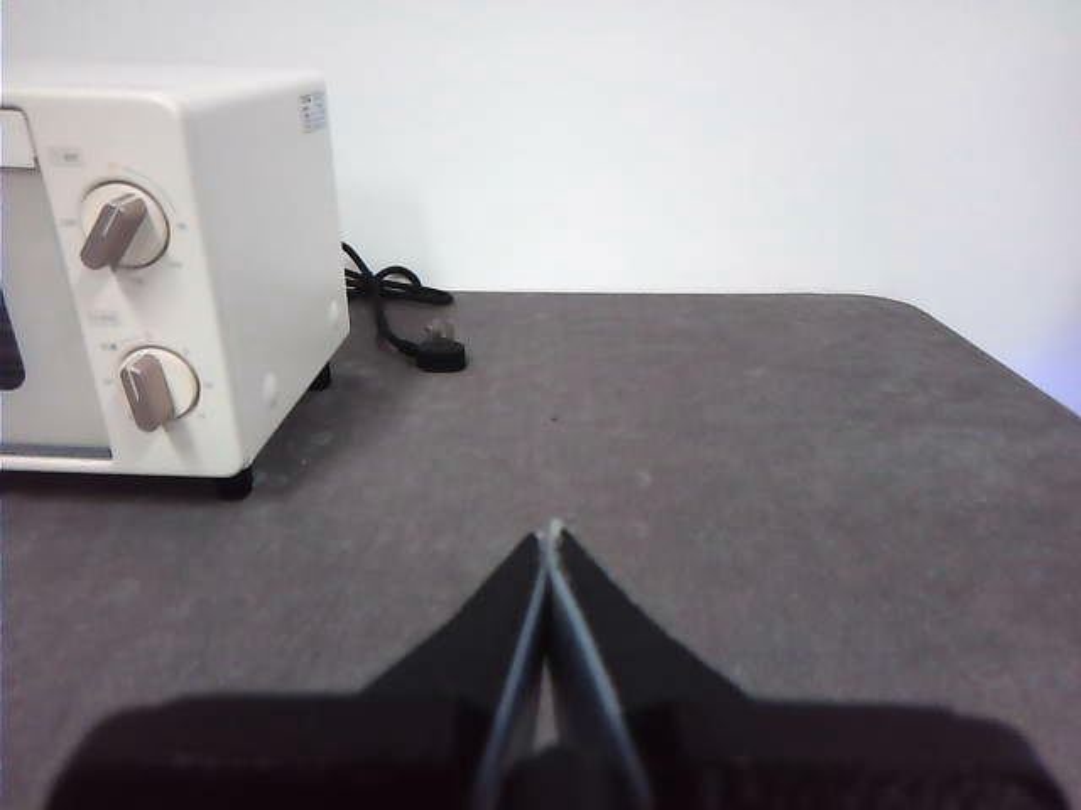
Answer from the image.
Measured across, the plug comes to 35 millimeters.
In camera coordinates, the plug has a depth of 573 millimeters.
